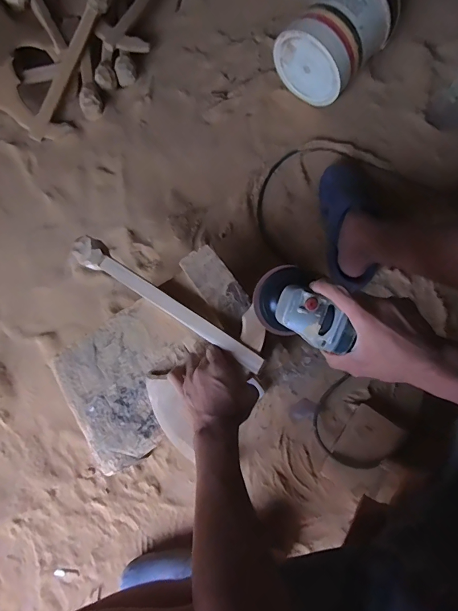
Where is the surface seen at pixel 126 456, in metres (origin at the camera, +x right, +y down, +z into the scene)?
(-0.150, 0.223, 0.575)

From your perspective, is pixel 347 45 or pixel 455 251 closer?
pixel 455 251

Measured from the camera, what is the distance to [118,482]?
0.711 metres

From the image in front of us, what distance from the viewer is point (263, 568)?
35.8 cm

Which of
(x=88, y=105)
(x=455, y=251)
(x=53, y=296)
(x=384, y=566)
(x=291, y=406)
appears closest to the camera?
(x=384, y=566)

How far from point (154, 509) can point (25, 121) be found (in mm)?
872

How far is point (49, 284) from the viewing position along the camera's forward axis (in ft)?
2.695

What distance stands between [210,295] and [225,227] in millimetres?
271

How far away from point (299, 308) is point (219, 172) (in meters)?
0.522

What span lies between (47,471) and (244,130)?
31.99 inches

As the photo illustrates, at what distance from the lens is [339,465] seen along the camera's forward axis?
0.679 meters

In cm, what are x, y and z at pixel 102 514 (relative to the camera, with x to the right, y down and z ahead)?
(-22.5, 37.2, 69.5)

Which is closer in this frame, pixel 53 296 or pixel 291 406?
pixel 291 406

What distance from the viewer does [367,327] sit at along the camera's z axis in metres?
0.421

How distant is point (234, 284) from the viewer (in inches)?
24.68

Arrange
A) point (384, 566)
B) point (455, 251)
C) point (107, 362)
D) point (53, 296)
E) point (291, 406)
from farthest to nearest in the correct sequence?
1. point (53, 296)
2. point (291, 406)
3. point (107, 362)
4. point (455, 251)
5. point (384, 566)

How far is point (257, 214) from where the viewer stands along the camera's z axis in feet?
2.790

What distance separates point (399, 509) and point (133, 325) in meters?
0.446

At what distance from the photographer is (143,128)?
91.2 centimetres

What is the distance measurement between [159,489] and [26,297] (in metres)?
0.472

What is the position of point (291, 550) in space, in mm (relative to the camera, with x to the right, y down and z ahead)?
(107, 415, 658)

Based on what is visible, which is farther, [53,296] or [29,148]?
[29,148]

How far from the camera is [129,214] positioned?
0.856 metres
